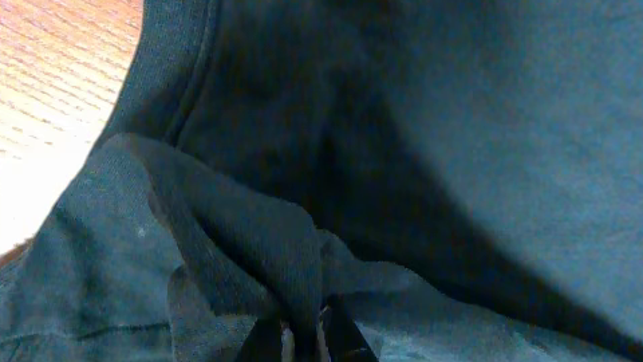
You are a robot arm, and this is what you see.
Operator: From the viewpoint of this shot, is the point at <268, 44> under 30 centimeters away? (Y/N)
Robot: Y
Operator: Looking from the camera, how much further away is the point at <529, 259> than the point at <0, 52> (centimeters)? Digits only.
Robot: 4.7
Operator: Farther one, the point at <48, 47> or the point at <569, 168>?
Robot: point at <569, 168>
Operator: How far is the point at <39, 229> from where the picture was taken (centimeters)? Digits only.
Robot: 13.2
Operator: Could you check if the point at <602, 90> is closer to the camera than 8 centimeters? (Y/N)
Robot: N
